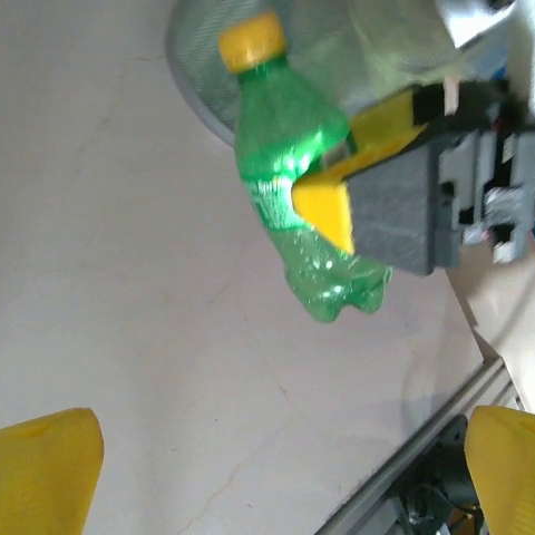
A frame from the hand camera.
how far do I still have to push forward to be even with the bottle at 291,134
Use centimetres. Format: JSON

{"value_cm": 13.0}

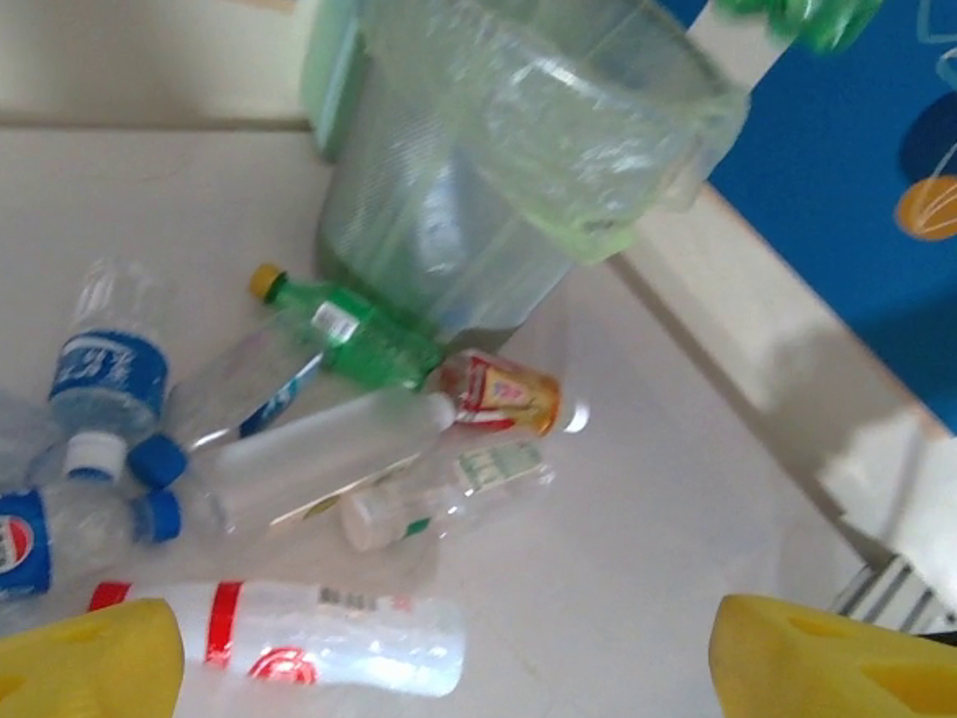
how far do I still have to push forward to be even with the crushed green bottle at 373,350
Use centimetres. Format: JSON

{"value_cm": 39.1}

